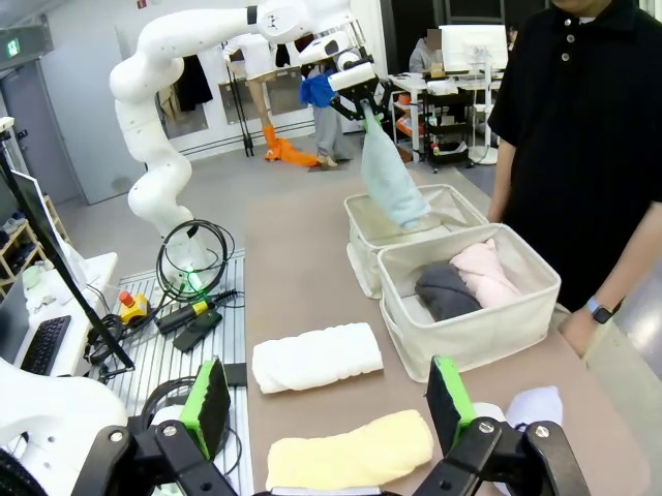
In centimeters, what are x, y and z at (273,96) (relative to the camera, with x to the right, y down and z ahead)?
(-69.6, -191.6, 418.0)

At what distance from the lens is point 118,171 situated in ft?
12.66

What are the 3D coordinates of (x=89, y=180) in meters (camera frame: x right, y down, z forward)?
(-2.909, -0.916, 3.790)

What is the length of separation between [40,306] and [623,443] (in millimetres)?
1664

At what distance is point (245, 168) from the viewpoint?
152.57 inches

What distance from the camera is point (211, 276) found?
44.63 inches

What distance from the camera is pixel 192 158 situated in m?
4.36

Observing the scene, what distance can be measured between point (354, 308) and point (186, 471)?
27.66 inches

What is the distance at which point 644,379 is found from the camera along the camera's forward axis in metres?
1.28

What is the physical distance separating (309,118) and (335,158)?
44.84 inches

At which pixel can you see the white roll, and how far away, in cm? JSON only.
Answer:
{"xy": [316, 357], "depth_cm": 60.5}

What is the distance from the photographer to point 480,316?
527 mm

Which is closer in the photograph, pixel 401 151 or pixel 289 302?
pixel 289 302

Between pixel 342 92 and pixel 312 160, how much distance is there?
3.12 metres

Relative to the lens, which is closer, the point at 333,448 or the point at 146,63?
the point at 333,448

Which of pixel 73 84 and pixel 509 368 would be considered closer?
pixel 509 368

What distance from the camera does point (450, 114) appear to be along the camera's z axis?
3188 mm

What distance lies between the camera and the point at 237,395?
0.80 m

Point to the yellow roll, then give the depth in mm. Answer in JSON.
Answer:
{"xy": [352, 450], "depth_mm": 459}
